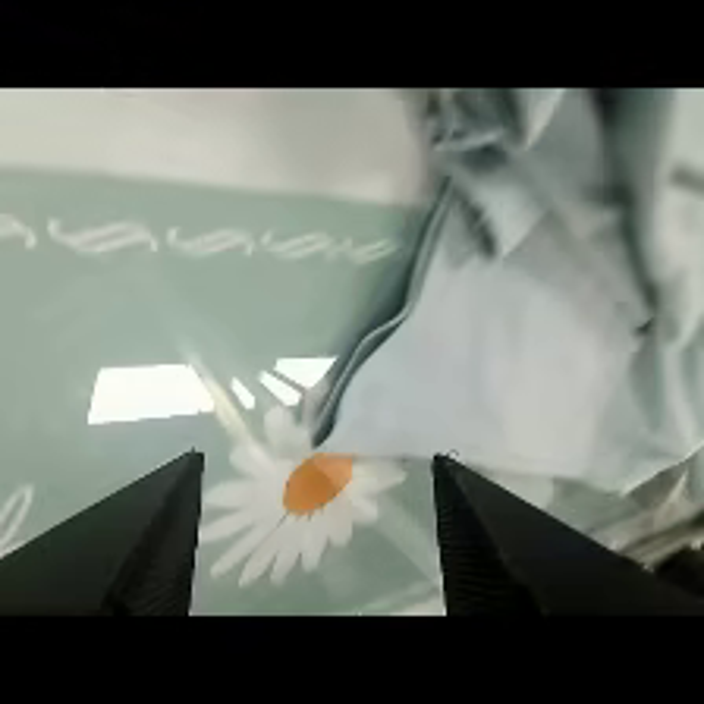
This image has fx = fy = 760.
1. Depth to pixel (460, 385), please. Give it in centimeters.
35.5 cm.
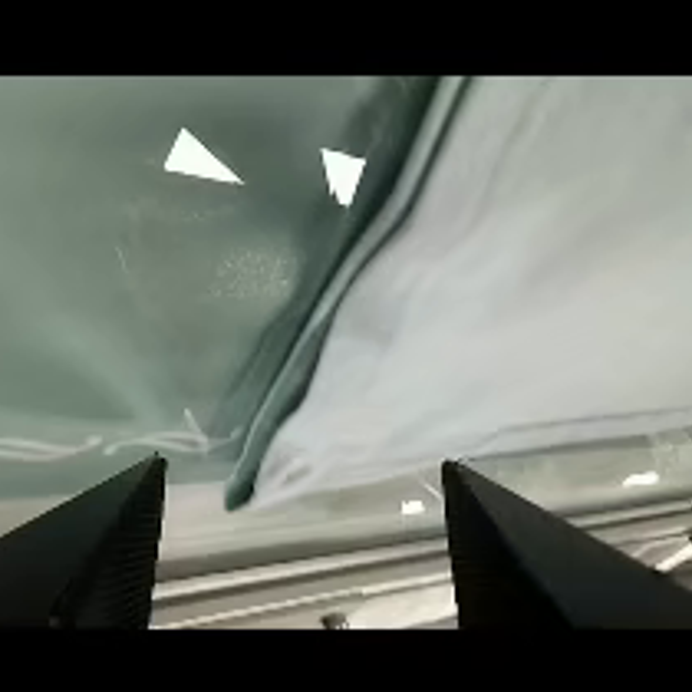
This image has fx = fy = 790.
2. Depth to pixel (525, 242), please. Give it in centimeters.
19.0 cm.
